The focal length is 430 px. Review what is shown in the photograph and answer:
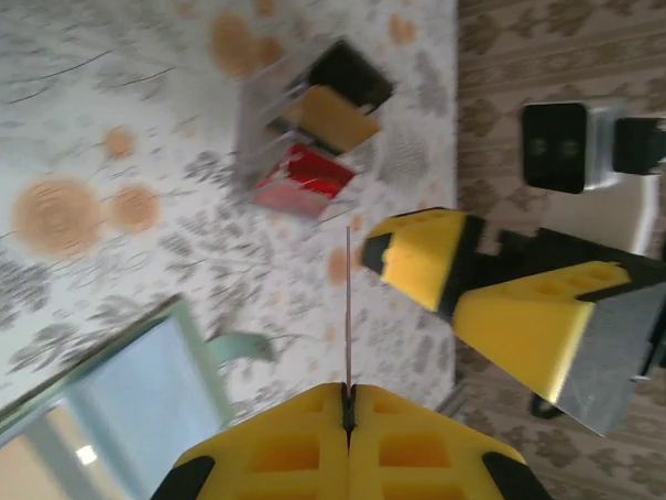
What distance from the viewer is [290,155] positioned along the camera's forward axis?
0.971ft

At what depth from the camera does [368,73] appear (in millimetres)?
326

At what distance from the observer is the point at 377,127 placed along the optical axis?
1.176 feet

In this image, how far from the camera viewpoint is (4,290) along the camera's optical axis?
20.4 centimetres

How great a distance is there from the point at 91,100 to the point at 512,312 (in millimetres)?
235

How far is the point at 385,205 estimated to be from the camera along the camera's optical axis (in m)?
0.51

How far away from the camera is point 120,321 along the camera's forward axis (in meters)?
0.25

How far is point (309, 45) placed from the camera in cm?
38.2

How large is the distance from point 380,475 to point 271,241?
0.30 meters

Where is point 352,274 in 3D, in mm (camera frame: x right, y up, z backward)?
(21, -26, -458)

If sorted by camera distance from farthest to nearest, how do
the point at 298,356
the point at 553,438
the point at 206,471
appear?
the point at 553,438 > the point at 298,356 > the point at 206,471

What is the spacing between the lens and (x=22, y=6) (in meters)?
0.20

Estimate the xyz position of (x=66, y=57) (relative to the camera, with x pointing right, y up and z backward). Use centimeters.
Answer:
(-13.8, 9.9, -22.2)

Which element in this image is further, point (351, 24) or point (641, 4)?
point (641, 4)

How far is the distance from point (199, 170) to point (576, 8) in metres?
0.67

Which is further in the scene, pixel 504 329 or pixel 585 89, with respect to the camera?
pixel 585 89

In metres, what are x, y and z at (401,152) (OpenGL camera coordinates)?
(0.087, 0.124, -0.543)

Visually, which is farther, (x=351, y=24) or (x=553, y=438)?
(x=553, y=438)

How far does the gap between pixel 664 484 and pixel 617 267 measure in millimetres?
659

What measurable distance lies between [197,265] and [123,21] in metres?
0.15

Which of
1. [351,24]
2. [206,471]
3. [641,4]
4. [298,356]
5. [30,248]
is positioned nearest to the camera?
[206,471]

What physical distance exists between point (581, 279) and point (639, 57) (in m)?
0.65

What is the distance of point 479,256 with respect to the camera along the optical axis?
0.24 meters
